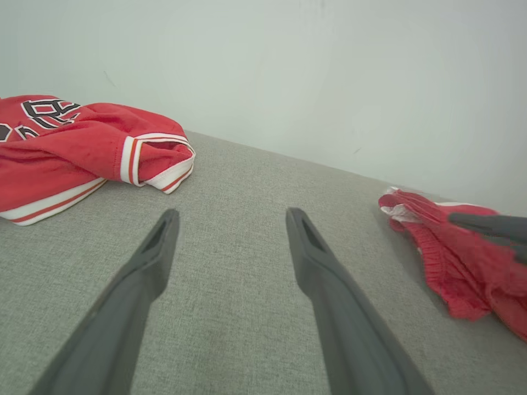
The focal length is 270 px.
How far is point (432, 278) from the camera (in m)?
0.242
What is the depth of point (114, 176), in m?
0.250
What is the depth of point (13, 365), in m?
0.143
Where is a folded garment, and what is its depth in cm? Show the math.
Position in the image: (459, 274)
Endpoints: (449, 311), (514, 253)
Span in pixels = √((514 − 449)² + (311 − 253)²) = 87 px
Physical span ≈ 7.0 cm
Depth = focal length × physical span ÷ span in pixels = 270 × 7.0 ÷ 87 = 21.7 cm
